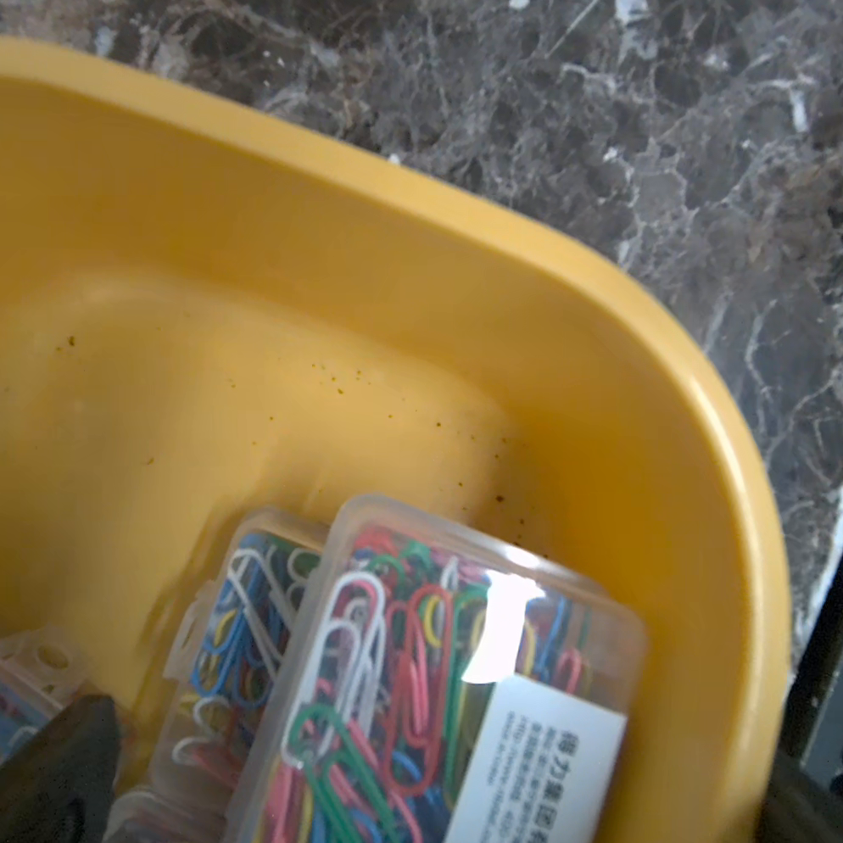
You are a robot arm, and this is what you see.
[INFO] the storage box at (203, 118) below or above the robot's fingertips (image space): above
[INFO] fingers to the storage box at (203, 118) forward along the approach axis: 1 in
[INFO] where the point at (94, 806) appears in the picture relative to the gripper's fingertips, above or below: below
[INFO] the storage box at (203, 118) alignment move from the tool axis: 1 in left, then 3 in up
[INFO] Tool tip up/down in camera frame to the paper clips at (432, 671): up
